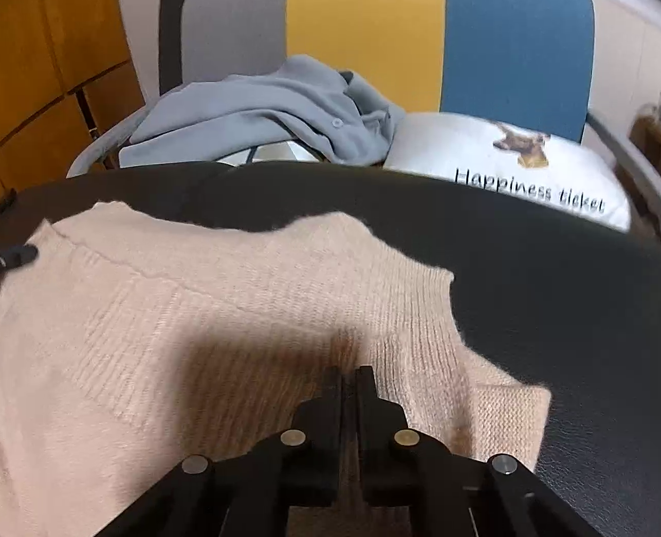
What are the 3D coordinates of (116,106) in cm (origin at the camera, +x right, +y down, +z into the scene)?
(-92.5, -71.1, 100.1)

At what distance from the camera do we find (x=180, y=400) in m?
0.122

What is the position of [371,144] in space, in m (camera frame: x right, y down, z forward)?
(0.077, -0.243, 0.583)

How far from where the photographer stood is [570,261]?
7.39 inches

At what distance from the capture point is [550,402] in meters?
0.123

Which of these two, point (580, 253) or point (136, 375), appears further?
point (580, 253)

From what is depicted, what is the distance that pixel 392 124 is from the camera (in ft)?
1.982

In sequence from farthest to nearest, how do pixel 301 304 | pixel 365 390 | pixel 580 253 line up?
pixel 580 253
pixel 301 304
pixel 365 390

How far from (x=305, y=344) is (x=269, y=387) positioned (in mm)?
26

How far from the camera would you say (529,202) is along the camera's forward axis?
0.779ft

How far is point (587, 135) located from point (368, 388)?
0.812 meters

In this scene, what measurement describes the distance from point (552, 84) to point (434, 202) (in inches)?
24.15

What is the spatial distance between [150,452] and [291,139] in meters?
0.552

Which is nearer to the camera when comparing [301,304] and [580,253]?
[301,304]

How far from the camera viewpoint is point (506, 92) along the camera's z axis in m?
0.554

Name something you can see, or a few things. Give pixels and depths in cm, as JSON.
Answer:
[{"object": "beige knit sweater", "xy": [166, 321], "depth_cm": 14.3}, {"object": "chair", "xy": [438, 23], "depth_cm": 51.2}]

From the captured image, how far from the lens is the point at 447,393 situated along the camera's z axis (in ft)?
0.395

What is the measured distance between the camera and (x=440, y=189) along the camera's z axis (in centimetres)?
25.2
